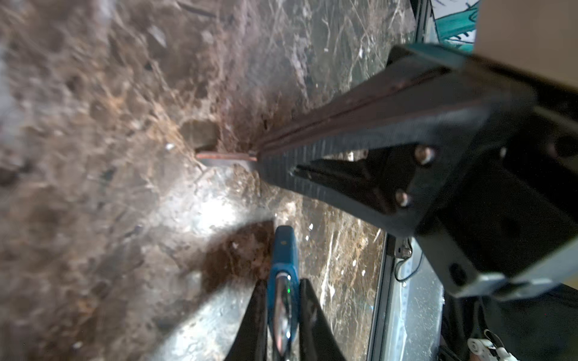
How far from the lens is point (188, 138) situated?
85 mm

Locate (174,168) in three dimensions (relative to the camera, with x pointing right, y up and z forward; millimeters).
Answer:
(-44, 2, 82)

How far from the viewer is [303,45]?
133mm

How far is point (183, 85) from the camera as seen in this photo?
0.273 ft

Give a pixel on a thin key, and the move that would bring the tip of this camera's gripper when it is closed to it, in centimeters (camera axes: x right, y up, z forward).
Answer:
(225,159), offset (-2.6, 5.7, 0.0)

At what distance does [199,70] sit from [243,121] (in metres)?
0.028

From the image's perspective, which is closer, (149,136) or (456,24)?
(149,136)

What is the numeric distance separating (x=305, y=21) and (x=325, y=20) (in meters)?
0.025

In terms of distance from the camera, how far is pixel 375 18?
207 millimetres

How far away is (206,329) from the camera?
9.4 cm

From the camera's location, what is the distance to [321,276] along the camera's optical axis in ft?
0.514

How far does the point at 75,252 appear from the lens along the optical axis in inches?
2.49

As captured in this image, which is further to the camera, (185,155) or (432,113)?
(185,155)

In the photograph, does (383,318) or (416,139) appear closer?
(416,139)

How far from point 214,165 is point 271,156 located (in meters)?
0.029

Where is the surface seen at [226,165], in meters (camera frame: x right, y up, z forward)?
(-0.027, 0.004, 0.097)

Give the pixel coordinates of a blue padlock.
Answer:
(283, 247)

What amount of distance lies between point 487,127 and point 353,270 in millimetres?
167

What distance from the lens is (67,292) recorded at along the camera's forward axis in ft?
0.205
